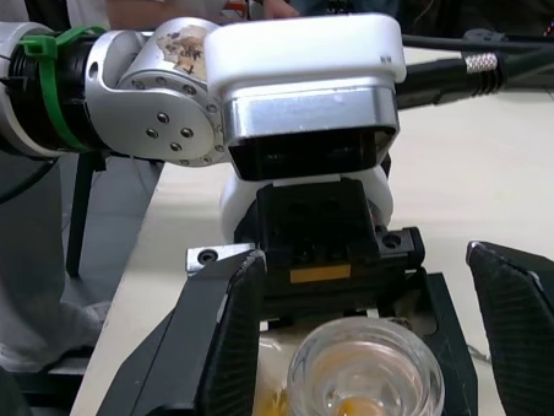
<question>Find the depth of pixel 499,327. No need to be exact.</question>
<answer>3 inches</answer>
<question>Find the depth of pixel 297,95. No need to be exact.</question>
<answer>4 inches</answer>
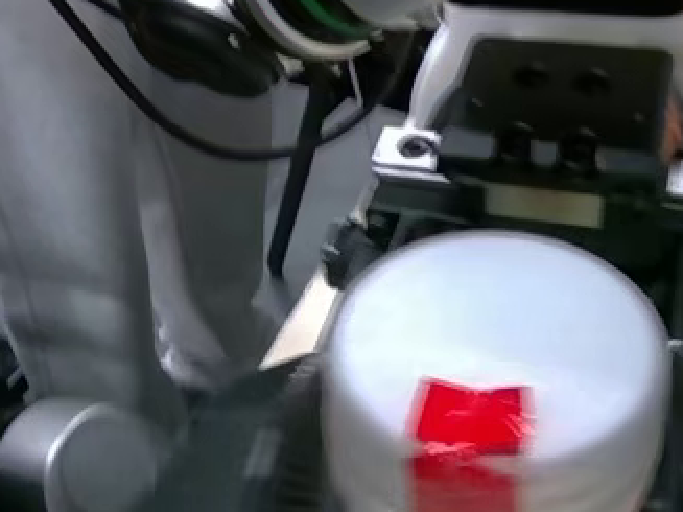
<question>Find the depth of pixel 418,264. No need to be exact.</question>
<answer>4 inches</answer>
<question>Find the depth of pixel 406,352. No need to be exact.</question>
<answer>4 inches</answer>
